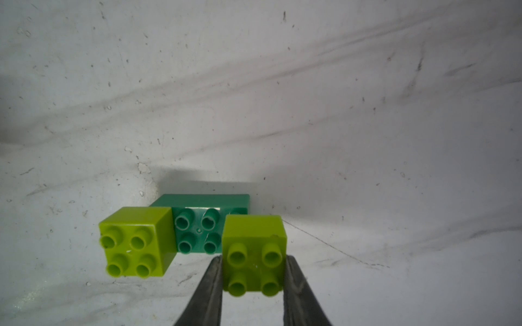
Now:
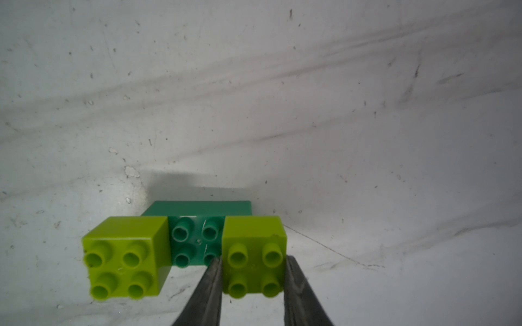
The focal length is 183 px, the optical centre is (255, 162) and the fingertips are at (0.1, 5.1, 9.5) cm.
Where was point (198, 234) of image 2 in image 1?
[198, 223]
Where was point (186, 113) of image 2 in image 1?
[189, 114]
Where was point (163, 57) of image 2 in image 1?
[168, 64]
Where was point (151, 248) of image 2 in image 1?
[155, 234]
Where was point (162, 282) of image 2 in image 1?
[166, 265]
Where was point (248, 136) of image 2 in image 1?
[246, 134]
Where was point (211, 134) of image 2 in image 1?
[212, 133]
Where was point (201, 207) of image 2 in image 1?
[203, 200]
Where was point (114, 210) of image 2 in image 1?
[130, 202]
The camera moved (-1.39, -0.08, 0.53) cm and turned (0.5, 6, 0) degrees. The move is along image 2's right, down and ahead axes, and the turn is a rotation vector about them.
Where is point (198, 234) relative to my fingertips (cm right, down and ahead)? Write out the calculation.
Same point in image 1: (198, 223)
Lens distortion: small
With the camera's turn undone = (198, 223) rotated by (-0.5, -6, 0) degrees = (176, 227)
Parallax in x = 176 - 198 = -22 px
Pixels from centre = 176 - 255 = -79 px
Depth = (focal length · move right - pixels from centre · move ahead) / parallax = (183 · (-1.39) - (-79) · 0.53) / (-22) = (-254.37 - (-41.87)) / (-22) = -212.5 / (-22) = 9.7 cm
Right of the camera ≈ -3.0 cm
Down from the camera ≈ 3.5 cm
From the fingertips = (right, down, depth) - fingertips = (-3.0, 3.5, 9.7) - (0.1, 5.1, 9.5) = (-3.1, -1.6, 0.2) cm
Is that point where the fingertips would close? maybe
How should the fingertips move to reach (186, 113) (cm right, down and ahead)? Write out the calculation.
Same point in image 1: (189, 114)
Lens distortion: small
With the camera's turn undone = (189, 114) rotated by (-0.5, -6, 0) degrees = (167, 114)
Parallax in x = 167 - 186 = -19 px
Pixels from centre = 167 - 255 = -88 px
Depth = (focal length · move right - pixels from centre · move ahead) / parallax = (183 · (-1.39) - (-88) · 0.53) / (-19) = (-254.37 - (-46.64)) / (-19) = -207.73 / (-19) = 10.9 cm
Right of the camera ≈ -4.1 cm
Down from the camera ≈ -2.7 cm
From the fingertips = (right, down, depth) - fingertips = (-4.1, -2.7, 10.9) - (0.1, 5.1, 9.5) = (-4.2, -7.8, 1.4) cm
Is that point where the fingertips would close? no
